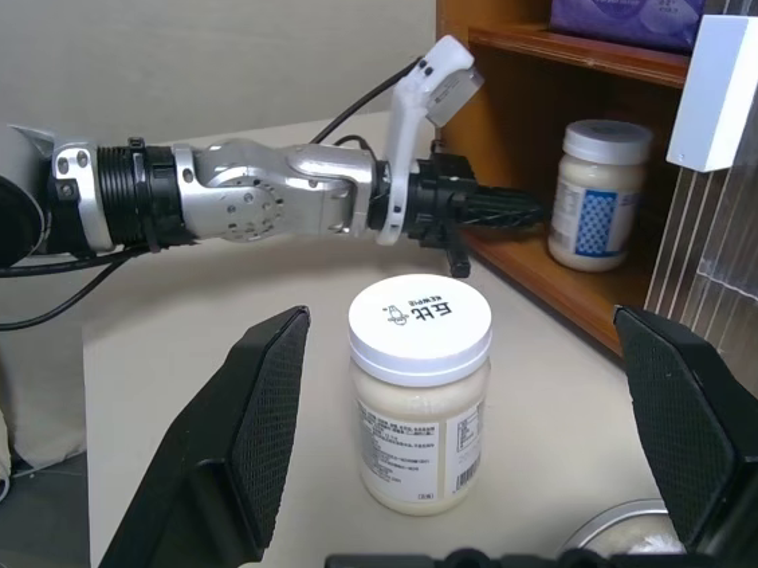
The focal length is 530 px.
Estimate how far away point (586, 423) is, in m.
0.256
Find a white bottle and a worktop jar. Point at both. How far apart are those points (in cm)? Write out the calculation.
White bottle: pixel (603, 172), depth ~ 30.2 cm
Worktop jar: pixel (420, 326), depth ~ 19.0 cm
Difference across the image ~ 13.3 cm
Depth difference = 30.2 - 19.0 = 11.2 cm
Distance = sqrt(difference across the image**2 + depth difference**2) = sqrt(13.3**2 + 11.2**2) = 17.4 cm
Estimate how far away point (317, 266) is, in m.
0.379
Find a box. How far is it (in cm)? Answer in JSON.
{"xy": [641, 8], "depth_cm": 26.6}
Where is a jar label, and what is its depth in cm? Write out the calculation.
Position in the image: (593, 220)
Edge pixels: (554, 216), (631, 227)
Apparent span = sqrt((631 - 554)**2 + (227 - 216)**2) = 78 px
True span ~ 4.7 cm
Distance = focal length * true span / apparent span = 530 * 4.7 / 78 = 31.9 cm
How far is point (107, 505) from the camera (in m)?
0.218
